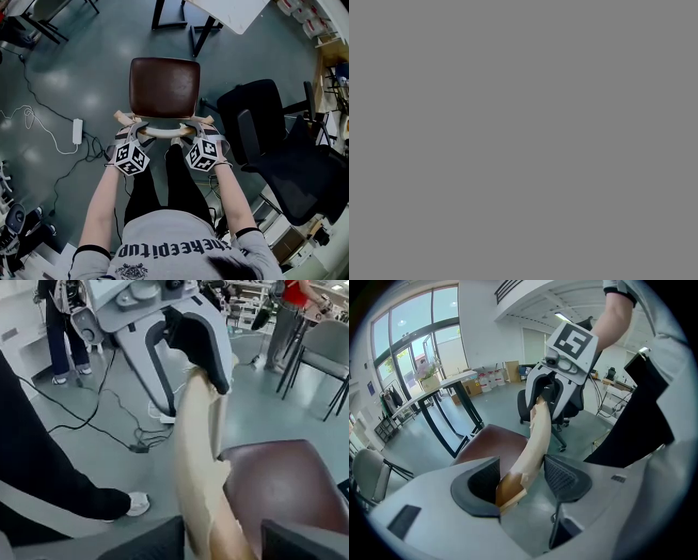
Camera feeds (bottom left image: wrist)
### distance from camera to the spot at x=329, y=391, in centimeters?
Approx. 133.9 cm

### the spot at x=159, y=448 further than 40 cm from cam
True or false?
True

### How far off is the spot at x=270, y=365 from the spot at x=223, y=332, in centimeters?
Approx. 194.4 cm

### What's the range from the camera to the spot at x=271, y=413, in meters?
Approx. 1.161 m

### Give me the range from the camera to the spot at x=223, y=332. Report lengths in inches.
Approx. 6.7 in

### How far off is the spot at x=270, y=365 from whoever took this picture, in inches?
Approx. 66.3 in

